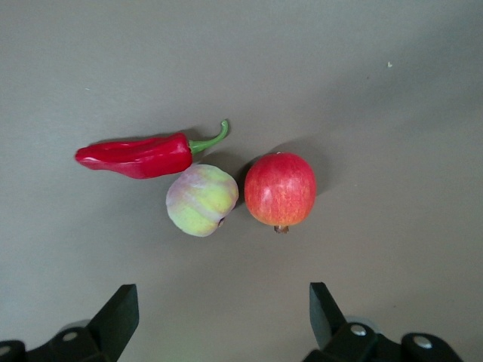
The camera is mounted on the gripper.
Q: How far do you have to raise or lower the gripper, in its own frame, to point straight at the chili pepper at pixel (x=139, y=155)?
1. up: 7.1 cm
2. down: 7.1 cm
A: 1.
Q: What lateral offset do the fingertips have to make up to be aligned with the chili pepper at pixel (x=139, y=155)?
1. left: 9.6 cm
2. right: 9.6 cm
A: 1.
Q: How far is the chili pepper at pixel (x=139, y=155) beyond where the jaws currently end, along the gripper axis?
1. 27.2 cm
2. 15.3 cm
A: 2.
